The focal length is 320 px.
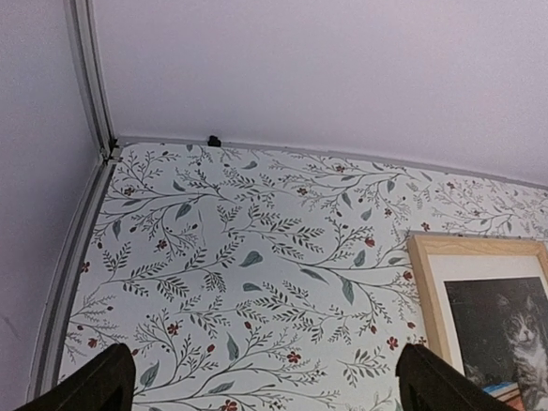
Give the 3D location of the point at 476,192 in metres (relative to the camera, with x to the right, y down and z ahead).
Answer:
(0.415, -0.026, 0.567)

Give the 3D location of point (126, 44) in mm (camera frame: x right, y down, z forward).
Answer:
(-216, -237, 395)

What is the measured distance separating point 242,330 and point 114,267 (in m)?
0.177

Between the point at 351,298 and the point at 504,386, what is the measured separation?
10.57 inches

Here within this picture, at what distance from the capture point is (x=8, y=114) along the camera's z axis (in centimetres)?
24.7

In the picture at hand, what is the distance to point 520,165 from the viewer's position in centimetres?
61.3

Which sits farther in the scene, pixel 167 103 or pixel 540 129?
pixel 540 129

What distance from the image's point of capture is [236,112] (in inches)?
19.93

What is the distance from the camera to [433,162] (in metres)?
0.605

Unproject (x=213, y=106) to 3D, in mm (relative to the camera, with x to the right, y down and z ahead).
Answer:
(-97, -160, 495)

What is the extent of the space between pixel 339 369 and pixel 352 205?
0.250 meters

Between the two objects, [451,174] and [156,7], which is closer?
[156,7]

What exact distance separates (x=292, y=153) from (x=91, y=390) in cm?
50.2

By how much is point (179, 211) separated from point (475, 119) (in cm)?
55.4

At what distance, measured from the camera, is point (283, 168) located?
1.684 ft

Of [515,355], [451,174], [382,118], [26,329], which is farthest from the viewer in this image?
[451,174]

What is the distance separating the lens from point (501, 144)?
565 mm

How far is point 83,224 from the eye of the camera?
406 millimetres

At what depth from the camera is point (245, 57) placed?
43.2 cm

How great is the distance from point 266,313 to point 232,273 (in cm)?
6.6

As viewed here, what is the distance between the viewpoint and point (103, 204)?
416mm

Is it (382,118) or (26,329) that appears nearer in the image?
(26,329)

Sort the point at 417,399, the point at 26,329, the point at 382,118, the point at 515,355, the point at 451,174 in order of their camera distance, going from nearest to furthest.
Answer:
the point at 417,399, the point at 26,329, the point at 515,355, the point at 382,118, the point at 451,174
